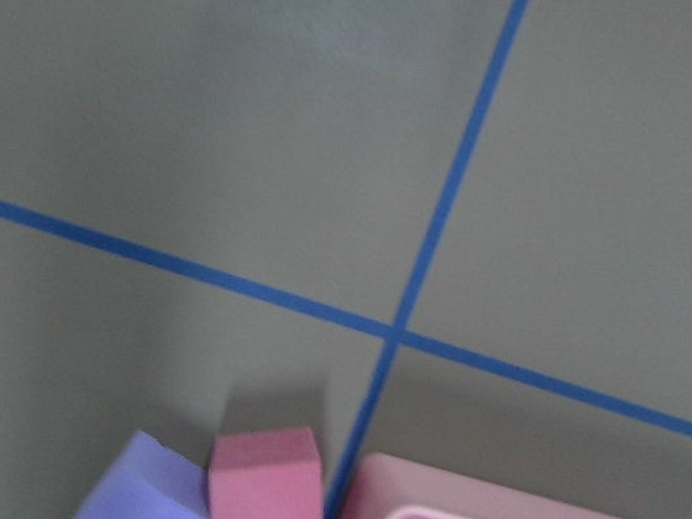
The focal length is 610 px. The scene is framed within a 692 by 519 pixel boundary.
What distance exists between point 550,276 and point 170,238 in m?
0.248

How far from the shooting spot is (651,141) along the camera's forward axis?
0.415m

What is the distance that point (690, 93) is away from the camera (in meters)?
0.417

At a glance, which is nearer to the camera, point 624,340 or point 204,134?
point 204,134

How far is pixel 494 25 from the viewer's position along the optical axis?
39.2 centimetres

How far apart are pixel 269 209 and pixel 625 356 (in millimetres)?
262

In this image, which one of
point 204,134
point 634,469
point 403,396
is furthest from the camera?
point 634,469

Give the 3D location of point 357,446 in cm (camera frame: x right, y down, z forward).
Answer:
(0.8, 12.1, 39.4)

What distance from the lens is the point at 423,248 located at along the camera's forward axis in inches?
15.47

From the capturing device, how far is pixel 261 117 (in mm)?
372

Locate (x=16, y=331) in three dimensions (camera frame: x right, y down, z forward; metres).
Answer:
(-0.197, 0.043, 0.354)

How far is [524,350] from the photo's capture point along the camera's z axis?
40.9cm

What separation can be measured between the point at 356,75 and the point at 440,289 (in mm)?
146

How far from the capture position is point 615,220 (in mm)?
414

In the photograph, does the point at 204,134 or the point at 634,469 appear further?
the point at 634,469

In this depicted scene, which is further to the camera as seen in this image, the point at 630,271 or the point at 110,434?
the point at 630,271

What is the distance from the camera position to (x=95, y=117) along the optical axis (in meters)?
0.355

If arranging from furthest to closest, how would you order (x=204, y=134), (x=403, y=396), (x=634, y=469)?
1. (x=634, y=469)
2. (x=403, y=396)
3. (x=204, y=134)

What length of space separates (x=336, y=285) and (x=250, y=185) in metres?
0.083

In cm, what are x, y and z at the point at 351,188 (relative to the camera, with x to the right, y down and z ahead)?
(0.3, -4.5, 38.3)

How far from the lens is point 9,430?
1.170 feet

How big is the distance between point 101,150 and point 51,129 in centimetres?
3.1

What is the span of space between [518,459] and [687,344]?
0.143 meters
